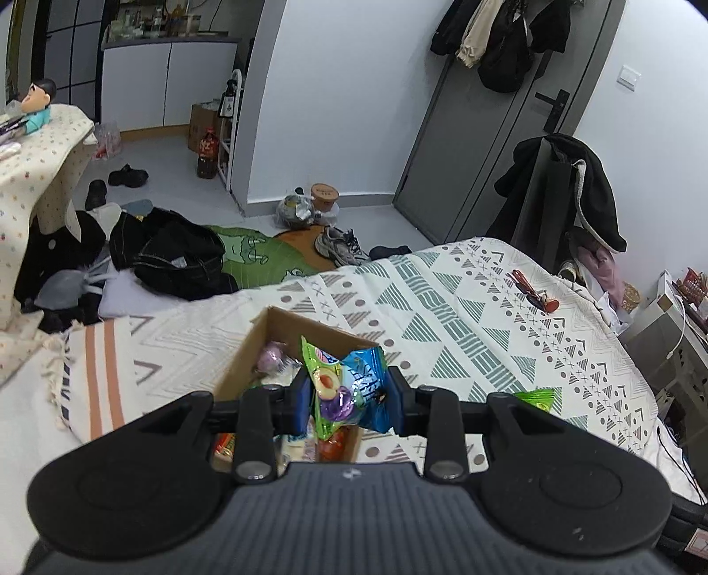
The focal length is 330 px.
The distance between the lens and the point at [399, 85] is one hundred thirty-five centimetres.
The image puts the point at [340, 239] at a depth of one hundred thirty-two centimetres.
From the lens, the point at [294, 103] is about one hundred nineteen centimetres away.
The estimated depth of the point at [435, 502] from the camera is five centimetres.
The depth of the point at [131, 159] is one hundred fifty-eight centimetres.
